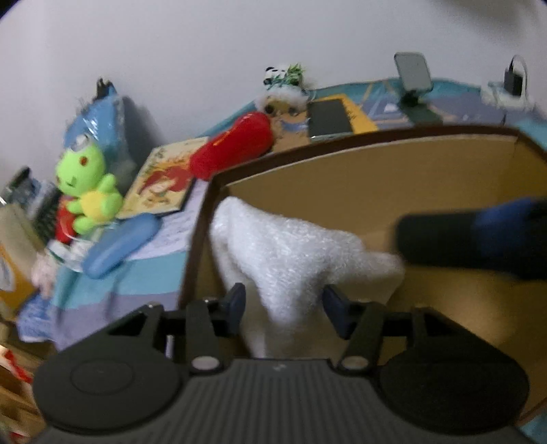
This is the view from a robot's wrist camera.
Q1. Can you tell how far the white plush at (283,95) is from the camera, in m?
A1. 0.437 meters

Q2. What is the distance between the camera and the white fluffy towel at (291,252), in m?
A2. 0.136 meters

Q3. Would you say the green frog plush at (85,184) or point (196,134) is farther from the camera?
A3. point (196,134)

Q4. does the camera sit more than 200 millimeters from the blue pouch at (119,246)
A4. yep

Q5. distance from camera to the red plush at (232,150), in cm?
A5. 37.8 centimeters

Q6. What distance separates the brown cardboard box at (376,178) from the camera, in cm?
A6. 20.6 centimeters

